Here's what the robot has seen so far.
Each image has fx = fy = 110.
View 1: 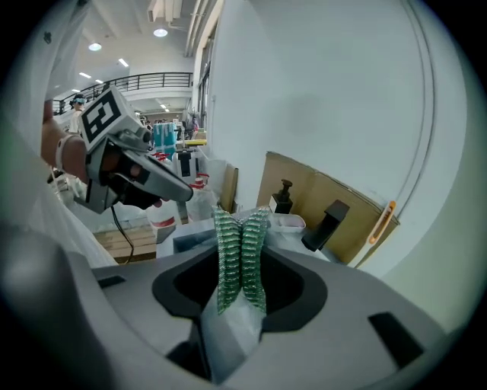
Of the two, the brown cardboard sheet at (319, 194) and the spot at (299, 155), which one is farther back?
The spot at (299, 155).
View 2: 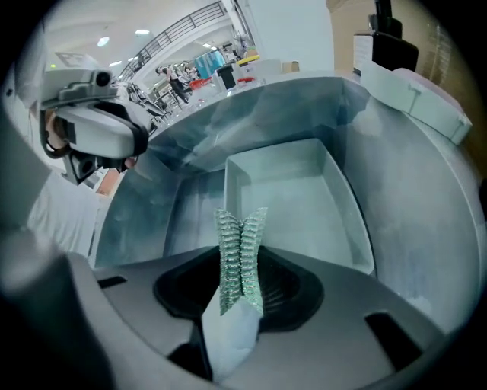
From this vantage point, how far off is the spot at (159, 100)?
Around 109.7 in.
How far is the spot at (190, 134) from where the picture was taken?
Around 6.5 in.
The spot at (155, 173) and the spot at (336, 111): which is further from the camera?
The spot at (155, 173).
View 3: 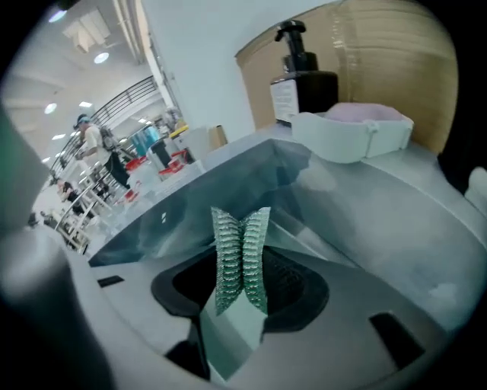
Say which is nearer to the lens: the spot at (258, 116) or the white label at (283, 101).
The white label at (283, 101).
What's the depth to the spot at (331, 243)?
Around 5.0 in.
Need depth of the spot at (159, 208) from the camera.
Around 3.8 in.
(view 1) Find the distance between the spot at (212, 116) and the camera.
Around 62.5 in.
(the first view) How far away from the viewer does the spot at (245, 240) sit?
Around 4.0 in.
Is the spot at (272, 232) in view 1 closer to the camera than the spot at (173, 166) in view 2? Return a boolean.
False
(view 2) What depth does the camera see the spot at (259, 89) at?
Around 4.4 in.
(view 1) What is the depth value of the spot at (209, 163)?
Around 42.9 in.
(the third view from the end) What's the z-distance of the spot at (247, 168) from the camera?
Around 33.6 in.
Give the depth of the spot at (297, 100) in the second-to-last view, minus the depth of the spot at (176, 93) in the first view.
-152.2 in.
